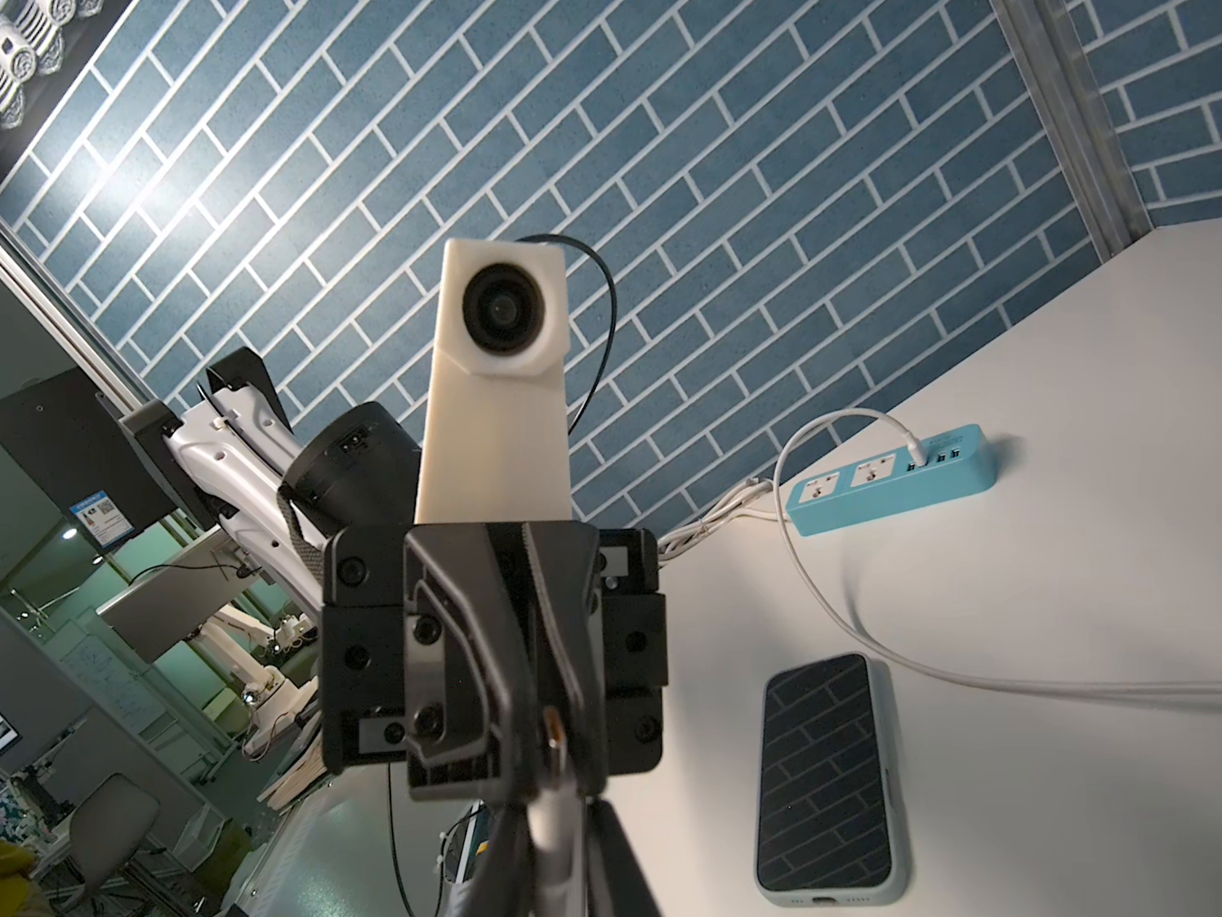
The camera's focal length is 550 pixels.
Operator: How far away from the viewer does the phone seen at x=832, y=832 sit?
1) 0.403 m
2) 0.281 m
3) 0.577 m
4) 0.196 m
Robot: 2
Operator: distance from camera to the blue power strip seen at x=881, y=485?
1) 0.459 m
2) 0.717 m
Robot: 1
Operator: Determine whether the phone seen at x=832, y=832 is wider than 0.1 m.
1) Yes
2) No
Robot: 2
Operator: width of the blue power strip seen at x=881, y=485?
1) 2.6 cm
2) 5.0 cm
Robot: 2
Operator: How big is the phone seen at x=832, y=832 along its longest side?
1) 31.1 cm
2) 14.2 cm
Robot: 2
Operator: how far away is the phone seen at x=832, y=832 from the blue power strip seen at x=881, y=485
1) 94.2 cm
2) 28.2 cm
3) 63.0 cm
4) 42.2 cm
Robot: 2
